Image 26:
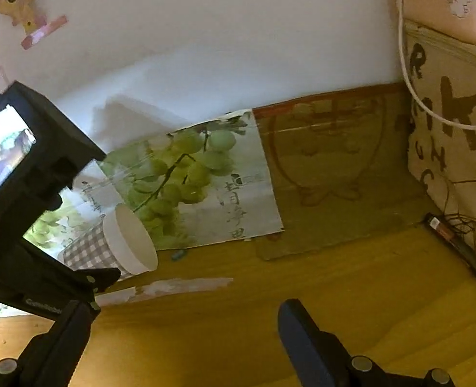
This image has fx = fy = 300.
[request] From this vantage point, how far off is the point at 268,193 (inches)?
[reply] 12.3 inches
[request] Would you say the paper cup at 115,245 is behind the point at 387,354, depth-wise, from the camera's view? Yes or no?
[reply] yes
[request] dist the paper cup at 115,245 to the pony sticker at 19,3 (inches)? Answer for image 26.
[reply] 9.2 inches
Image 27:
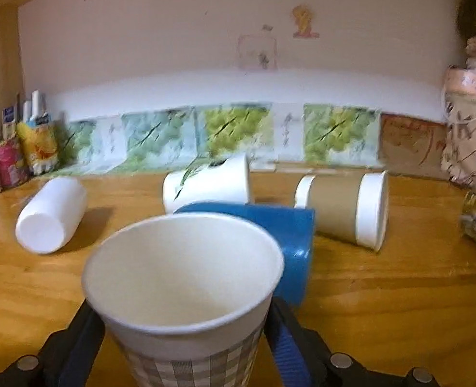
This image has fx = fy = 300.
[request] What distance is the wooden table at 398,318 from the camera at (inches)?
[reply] 6.9 inches
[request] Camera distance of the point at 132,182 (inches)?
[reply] 18.2 inches
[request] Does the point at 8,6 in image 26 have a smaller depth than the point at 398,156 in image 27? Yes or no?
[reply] yes
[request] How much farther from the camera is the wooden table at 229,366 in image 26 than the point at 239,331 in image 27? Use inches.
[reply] 4.2 inches
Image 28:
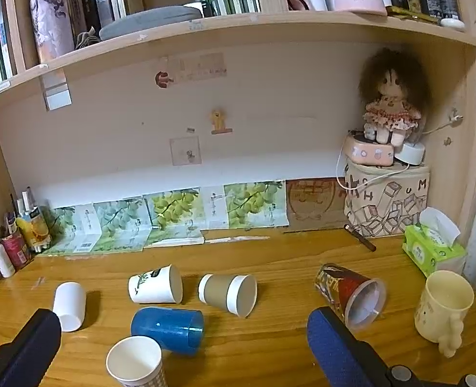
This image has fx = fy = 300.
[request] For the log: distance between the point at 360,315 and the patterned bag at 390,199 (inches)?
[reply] 11.8 inches
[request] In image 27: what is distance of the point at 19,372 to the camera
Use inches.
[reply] 2.1 inches
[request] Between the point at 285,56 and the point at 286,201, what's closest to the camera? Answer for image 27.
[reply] the point at 286,201
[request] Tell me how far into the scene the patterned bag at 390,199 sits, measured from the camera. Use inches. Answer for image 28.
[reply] 24.1 inches
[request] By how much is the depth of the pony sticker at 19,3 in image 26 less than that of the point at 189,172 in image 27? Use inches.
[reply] 5.3 inches
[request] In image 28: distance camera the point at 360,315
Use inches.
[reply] 16.5 inches
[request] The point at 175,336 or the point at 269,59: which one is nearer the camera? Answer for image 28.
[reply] the point at 175,336
